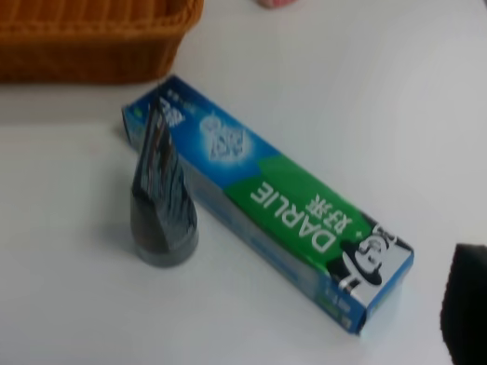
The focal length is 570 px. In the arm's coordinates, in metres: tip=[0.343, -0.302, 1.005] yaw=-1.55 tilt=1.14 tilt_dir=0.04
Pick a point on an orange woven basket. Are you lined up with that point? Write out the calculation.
Orange woven basket: at (51, 52)
Spot straight below the gripper: below the image
Error right in the image ~ -0.130 m
Error up in the image ~ 0.316 m
Image right, in the arm's axes = (cos(yaw), sin(yaw)) = (cos(-1.55), sin(-1.55)) = (0.021, -1.000)
Image up, in the arm's axes = (-sin(yaw), cos(yaw)) = (1.000, 0.021)
Move = error right * image right + error up * image up = -0.130 * (0.021, -1.000) + 0.316 * (1.000, 0.021) = (0.313, 0.137) m
New position = tip + move = (0.343, -0.302) + (0.313, 0.137) = (0.656, -0.165) m
Distance to move = sqrt(0.313**2 + 0.137**2) = 0.342 m
Lined up (within 0.02 m)? 0.342 >= 0.02, so no
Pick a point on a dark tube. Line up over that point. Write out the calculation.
Dark tube: at (163, 196)
Spot straight below the gripper: below the image
Error right in the image ~ -0.031 m
Error up in the image ~ 0.152 m
Image right, in the arm's axes = (cos(yaw), sin(yaw)) = (cos(-1.55), sin(-1.55)) = (0.021, -1.000)
Image up, in the arm's axes = (-sin(yaw), cos(yaw)) = (1.000, 0.021)
Move = error right * image right + error up * image up = -0.031 * (0.021, -1.000) + 0.152 * (1.000, 0.021) = (0.151, 0.034) m
New position = tip + move = (0.343, -0.302) + (0.151, 0.034) = (0.494, -0.268) m
Distance to move = sqrt(0.151**2 + 0.034**2) = 0.155 m
Lined up to begin with (within 0.02 m)? 0.155 >= 0.02, so no
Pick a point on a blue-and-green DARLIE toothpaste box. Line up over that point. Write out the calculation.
Blue-and-green DARLIE toothpaste box: at (283, 202)
Spot straight below the gripper: below the image
Error right in the image ~ 0.049 m
Error up in the image ~ 0.178 m
Image right, in the arm's axes = (cos(yaw), sin(yaw)) = (cos(-1.55), sin(-1.55)) = (0.021, -1.000)
Image up, in the arm's axes = (-sin(yaw), cos(yaw)) = (1.000, 0.021)
Move = error right * image right + error up * image up = 0.049 * (0.021, -1.000) + 0.178 * (1.000, 0.021) = (0.179, -0.045) m
New position = tip + move = (0.343, -0.302) + (0.179, -0.045) = (0.522, -0.347) m
Distance to move = sqrt(0.179**2 + (-0.045)**2) = 0.185 m
Lined up to begin with (within 0.02 m)? 0.185 >= 0.02, so no
